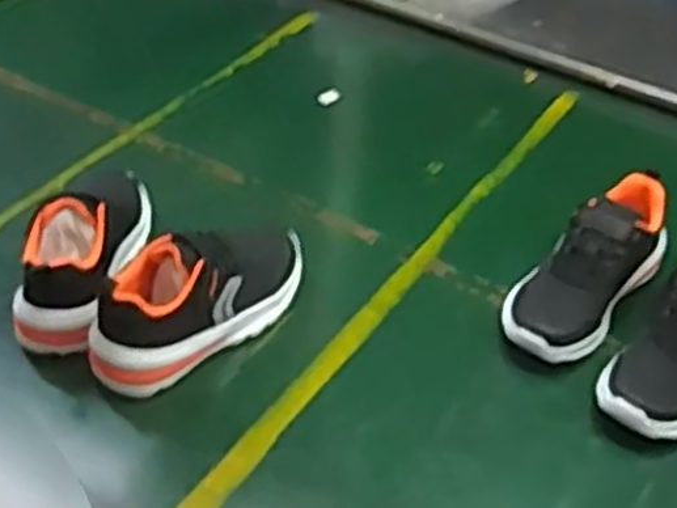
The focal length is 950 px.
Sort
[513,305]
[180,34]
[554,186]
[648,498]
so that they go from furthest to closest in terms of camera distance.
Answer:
[180,34], [554,186], [513,305], [648,498]

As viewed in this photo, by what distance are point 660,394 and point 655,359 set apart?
0.03 metres

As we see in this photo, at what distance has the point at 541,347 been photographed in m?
0.79

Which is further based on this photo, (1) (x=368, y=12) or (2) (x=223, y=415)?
(1) (x=368, y=12)

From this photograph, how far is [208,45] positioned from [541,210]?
518mm

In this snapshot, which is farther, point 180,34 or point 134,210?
point 180,34

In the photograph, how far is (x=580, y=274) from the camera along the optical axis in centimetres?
82.0

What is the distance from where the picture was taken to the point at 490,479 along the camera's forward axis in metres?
0.74

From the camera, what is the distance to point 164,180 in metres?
1.00

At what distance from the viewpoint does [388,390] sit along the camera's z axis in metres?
0.78

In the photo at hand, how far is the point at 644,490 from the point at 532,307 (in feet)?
0.57

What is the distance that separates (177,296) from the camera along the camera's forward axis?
74.3 cm

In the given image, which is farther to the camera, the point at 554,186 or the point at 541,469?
the point at 554,186

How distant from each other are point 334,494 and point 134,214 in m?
0.33

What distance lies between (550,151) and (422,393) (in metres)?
0.41

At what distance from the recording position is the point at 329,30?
133.4 cm

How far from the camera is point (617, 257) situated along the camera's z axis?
2.674ft

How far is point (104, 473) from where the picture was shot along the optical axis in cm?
70.9

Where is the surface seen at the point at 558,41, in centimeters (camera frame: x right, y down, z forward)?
(27.3, -26.5, 118.1)

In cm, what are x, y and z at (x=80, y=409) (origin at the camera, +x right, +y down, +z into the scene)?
(-20.9, 12.5, 76.2)

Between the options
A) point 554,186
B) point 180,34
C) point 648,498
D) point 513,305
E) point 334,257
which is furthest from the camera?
point 180,34

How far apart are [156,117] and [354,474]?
20.86 inches

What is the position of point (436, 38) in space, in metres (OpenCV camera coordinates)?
(0.129, -0.283, 1.246)
